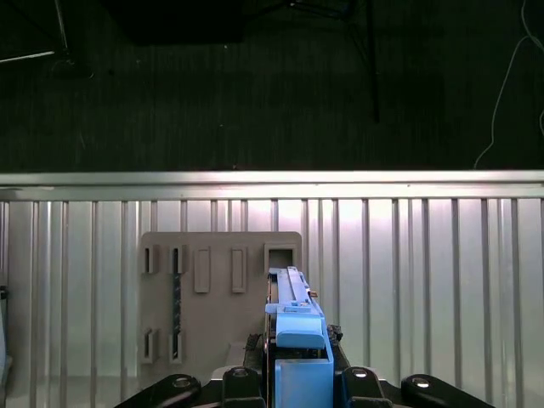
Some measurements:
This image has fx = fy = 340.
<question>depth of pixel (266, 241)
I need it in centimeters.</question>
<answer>It's 43.2 cm away.</answer>
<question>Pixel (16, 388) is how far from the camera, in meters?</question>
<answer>0.432 m from the camera.</answer>
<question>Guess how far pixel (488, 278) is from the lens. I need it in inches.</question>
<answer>Depth: 17.3 in.</answer>
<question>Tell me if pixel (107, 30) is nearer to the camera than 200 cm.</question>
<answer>Yes</answer>
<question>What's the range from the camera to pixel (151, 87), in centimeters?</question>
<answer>It's roughly 127.0 cm from the lens.</answer>
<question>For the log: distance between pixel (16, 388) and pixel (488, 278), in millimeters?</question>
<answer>Somewhere around 631 mm.</answer>
